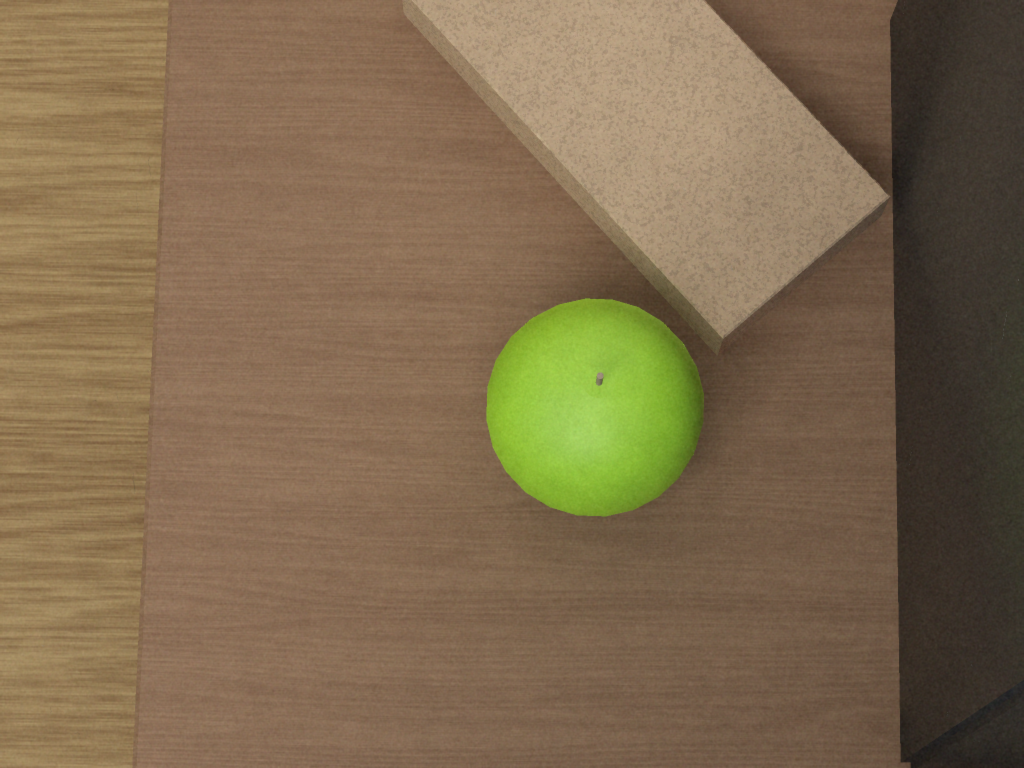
- larger camera distance the spot at pixel (39, 114) or the spot at pixel (751, 150): the spot at pixel (39, 114)
- distance from camera to the spot at pixel (49, 73): 1709 mm
- the spot at pixel (609, 613)–the spot at pixel (943, 278) distance: 192 mm
- the spot at pixel (353, 234) depth estimate: 1046 mm
- the spot at pixel (943, 278) camera range: 925 mm
- the spot at pixel (312, 291) camera distance: 1040 mm
- the spot at pixel (609, 613) distance from viewpoint: 1009 mm
